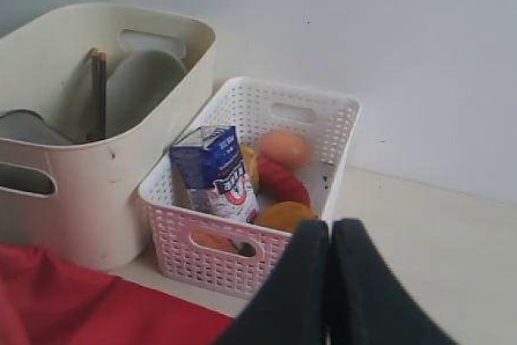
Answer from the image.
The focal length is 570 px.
**Imagine sliding the egg at (283, 147) to where the red cloth at (101, 338) is: how far left/right, up/down and forward/back does it go, by the camera's axes? Report lengths in cm. Use signs: + is left and up and forward. Format: JSON**
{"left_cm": 12, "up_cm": -13, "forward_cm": -18}

**To bring the red cloth at (101, 338) to the white lattice basket at (257, 107), is the motion to the right or to the left in the image? Format: JSON**
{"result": "right"}

**Is the white lattice basket at (257, 107) positioned nearer to the camera than the red cloth at (101, 338), or farther away from it? Answer with closer or farther. Format: JSON**
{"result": "farther"}

**quick one: in the image, would the white lattice basket at (257, 107) go down or up to get to the red cloth at (101, 338)? Format: JSON**
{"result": "down"}

**Is the egg under 8 cm across? Format: JSON**
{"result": true}

